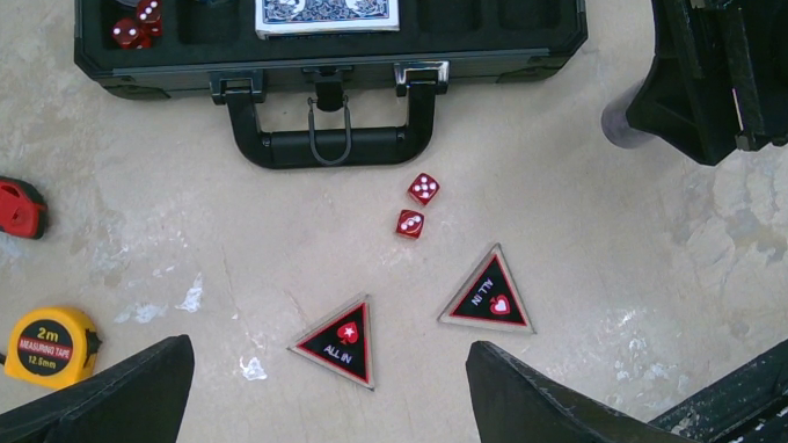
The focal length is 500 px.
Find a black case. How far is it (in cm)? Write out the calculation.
Location: (486, 34)
Endpoints: (90, 77), (547, 77)
Apparent span = 547 − 90 = 457 px
Physical span ≈ 31.3 cm
Depth = focal length × physical span ÷ apparent span = 500 × 31.3 ÷ 457 = 34.2 cm
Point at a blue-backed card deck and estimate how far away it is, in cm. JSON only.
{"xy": [298, 8], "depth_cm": 31.6}
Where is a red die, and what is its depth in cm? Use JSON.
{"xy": [424, 188], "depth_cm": 35.3}
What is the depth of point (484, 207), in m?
0.369
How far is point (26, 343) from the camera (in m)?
0.351
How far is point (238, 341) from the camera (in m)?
0.369
